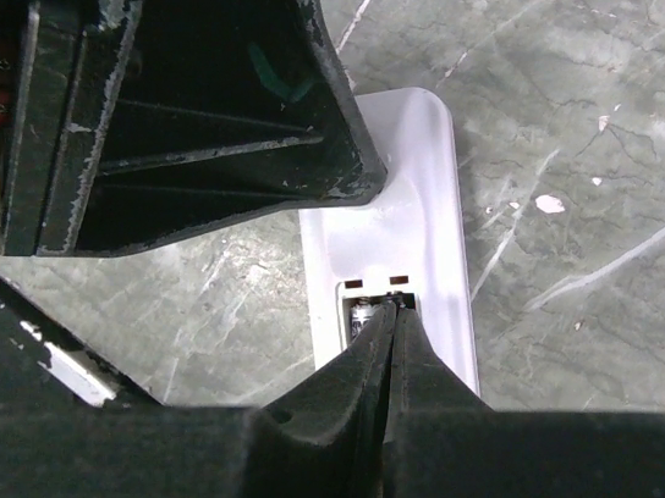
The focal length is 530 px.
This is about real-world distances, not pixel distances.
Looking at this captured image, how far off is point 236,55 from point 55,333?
0.542ft

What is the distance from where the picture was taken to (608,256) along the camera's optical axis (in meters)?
0.148

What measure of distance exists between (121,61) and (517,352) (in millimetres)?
132

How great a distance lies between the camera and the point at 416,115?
0.149 meters

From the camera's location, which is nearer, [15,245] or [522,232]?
[15,245]

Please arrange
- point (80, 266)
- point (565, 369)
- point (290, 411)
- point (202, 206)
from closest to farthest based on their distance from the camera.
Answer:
point (290, 411) < point (202, 206) < point (565, 369) < point (80, 266)

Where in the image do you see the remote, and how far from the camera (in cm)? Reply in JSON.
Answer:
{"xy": [417, 194], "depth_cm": 14.8}

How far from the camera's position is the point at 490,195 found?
0.522 ft

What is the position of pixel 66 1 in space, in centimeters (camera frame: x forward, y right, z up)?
(6.7, -3.0, 2.9)

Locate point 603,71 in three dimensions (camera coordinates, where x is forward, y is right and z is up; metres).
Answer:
(0.146, 0.080, 0.053)

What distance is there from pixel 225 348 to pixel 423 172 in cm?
9.5

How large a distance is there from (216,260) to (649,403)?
5.83 inches

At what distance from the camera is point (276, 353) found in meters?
0.186

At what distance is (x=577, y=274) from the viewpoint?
151 millimetres

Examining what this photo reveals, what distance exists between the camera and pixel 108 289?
0.685ft

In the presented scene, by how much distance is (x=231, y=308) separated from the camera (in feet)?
0.629

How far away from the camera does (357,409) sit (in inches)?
3.09

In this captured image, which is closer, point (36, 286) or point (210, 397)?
point (210, 397)
